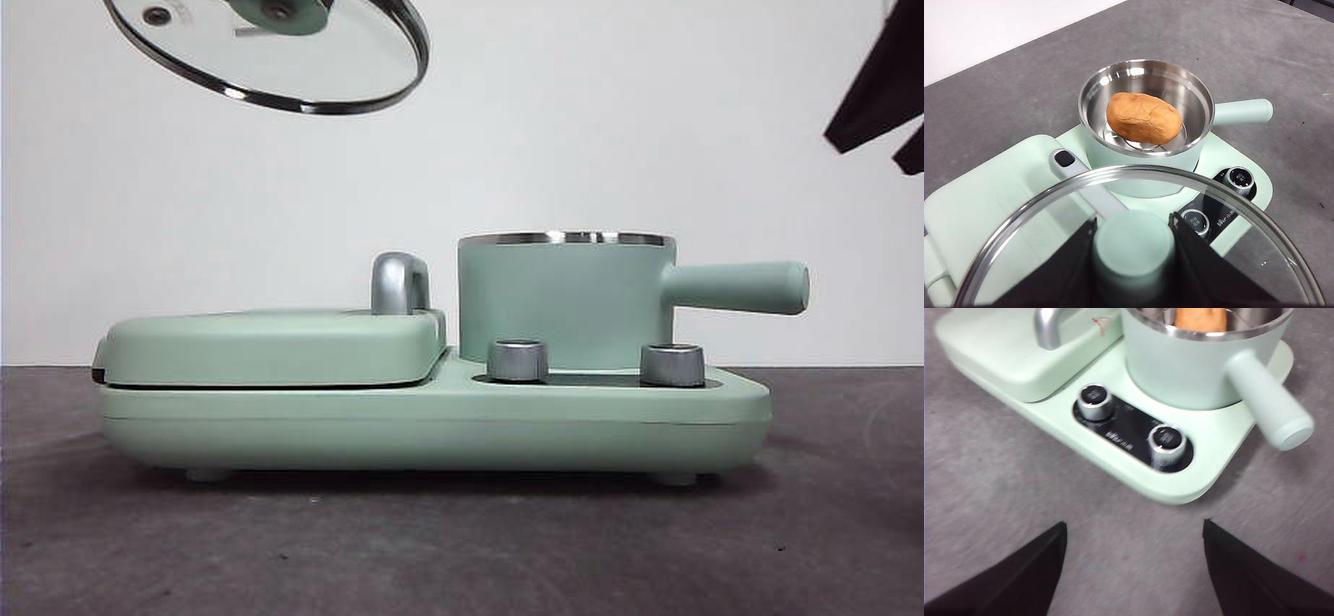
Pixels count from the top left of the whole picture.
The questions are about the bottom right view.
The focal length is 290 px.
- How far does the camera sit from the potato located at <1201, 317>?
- Approximately 311 millimeters.
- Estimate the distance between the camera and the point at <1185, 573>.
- Roughly 264 millimeters.
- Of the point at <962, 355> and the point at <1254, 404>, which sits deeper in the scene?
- The point at <962, 355> is further.
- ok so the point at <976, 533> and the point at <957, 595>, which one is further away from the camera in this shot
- The more distant is the point at <976, 533>.
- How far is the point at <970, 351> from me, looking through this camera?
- The depth is 306 millimeters.
